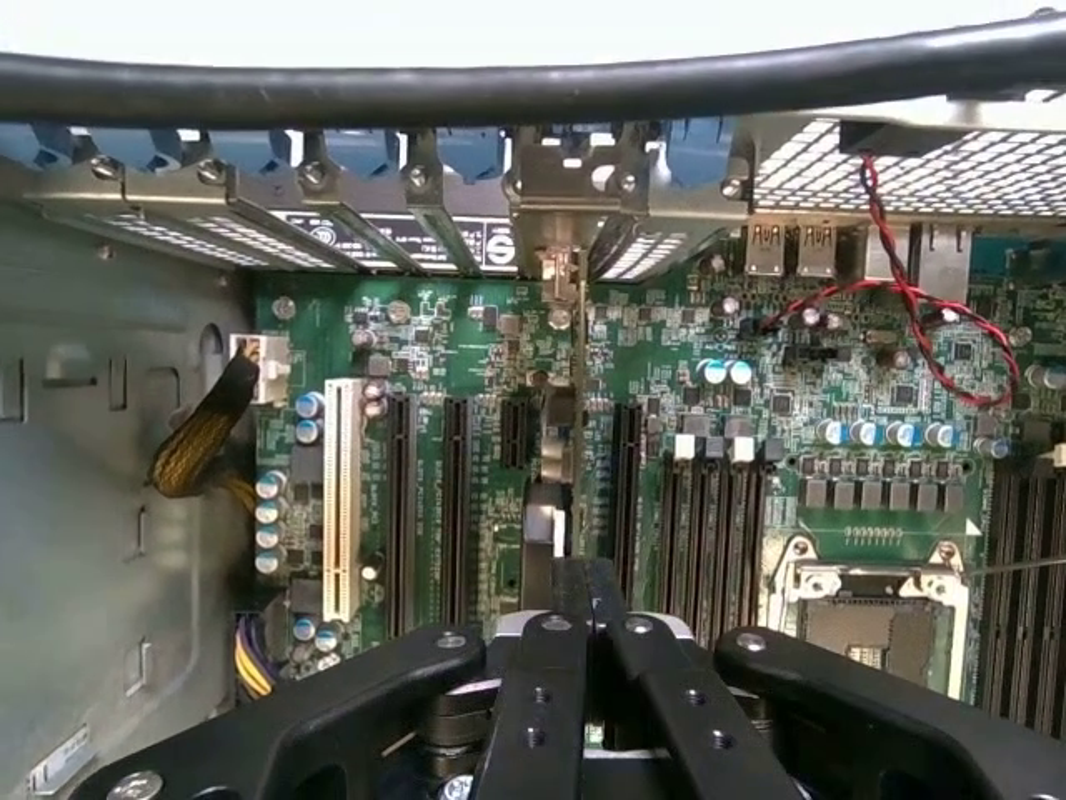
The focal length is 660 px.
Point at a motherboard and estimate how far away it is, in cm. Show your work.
Pixel: (787, 475)
Opposite edges: (259, 471), (1031, 471)
Apparent size = 1031 - 259 = 772 px
True size ~ 28.2 cm
Depth = focal length * true size / apparent size = 660 * 28.2 / 772 = 24.1 cm
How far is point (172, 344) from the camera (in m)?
0.199
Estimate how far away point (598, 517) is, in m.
0.244
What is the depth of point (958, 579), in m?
0.243
